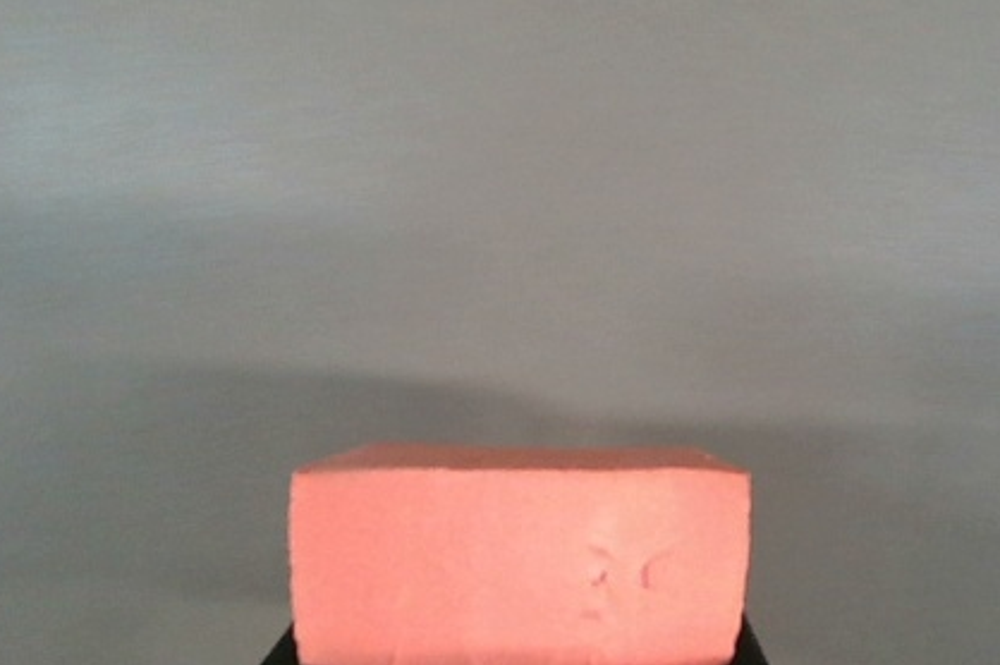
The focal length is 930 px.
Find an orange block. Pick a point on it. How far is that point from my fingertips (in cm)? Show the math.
Where the fingertips would meet: pixel (528, 662), depth ≈ 16.4 cm
Orange block: pixel (517, 613), depth ≈ 12.9 cm
Forward = object depth − fingertip depth = 12.9 − 16.4 = -3.5 cm
Right of the fingertips ≈ 0.1 cm
Down from the fingertips ≈ -2.0 cm
Total distance = √(forward² + right² + down²) = √((-3.5)² + 0.1² + (-2.0)²) = 4.0 cm
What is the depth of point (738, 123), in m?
0.245
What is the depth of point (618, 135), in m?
0.246
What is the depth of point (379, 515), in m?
0.127
